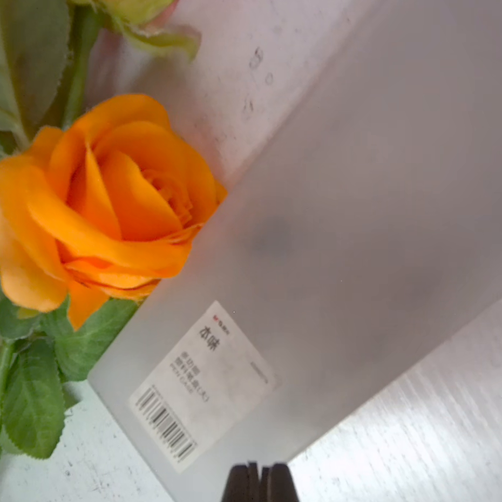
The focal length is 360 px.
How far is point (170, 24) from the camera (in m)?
0.136
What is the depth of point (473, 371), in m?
0.120
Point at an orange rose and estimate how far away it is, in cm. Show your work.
Location: (106, 199)
Opposite edges: (1, 280), (187, 144)
Size in the image = sqrt((187 - 1)^2 + (280 - 144)^2) = 230 px
Actual size: about 6.7 cm
Depth = focal length * actual size / size in the image = 360 * 6.7 / 230 = 10.5 cm
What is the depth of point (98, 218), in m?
0.100
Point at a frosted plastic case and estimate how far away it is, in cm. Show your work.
Location: (466, 138)
Opposite edges: (279, 131), (441, 340)
Size in the image = sqrt((441 - 279)^2 + (340 - 131)^2) = 264 px
Actual size: about 7.1 cm
Depth = focal length * actual size / size in the image = 360 * 7.1 / 264 = 9.7 cm
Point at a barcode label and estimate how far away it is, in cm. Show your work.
Location: (163, 422)
Opposite edges: (142, 394), (188, 456)
Size in the image = sqrt((188 - 142)^2 + (456 - 394)^2) = 77 px
Actual size: about 2.6 cm
Depth = focal length * actual size / size in the image = 360 * 2.6 / 77 = 12.2 cm
